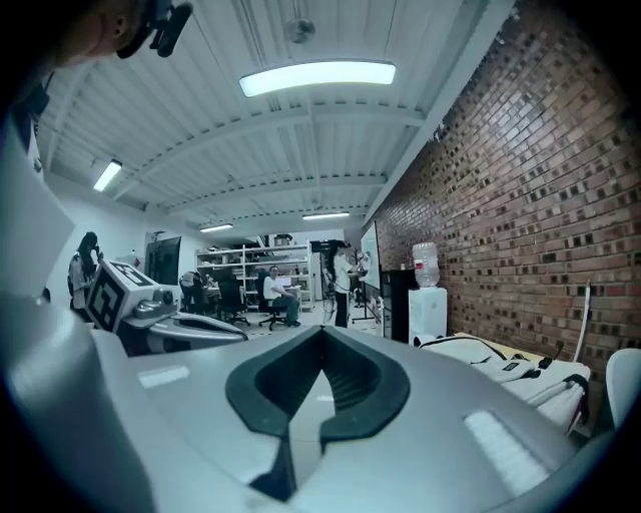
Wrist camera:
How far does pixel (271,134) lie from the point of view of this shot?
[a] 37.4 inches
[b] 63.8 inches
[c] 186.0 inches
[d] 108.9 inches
b

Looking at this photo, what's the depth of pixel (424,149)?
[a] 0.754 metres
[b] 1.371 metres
b

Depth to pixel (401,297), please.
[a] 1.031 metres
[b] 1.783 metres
b

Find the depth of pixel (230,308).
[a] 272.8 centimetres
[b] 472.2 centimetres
a

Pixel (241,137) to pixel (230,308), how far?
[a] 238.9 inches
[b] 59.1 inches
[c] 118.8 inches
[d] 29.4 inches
c

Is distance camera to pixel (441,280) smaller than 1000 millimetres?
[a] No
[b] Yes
a

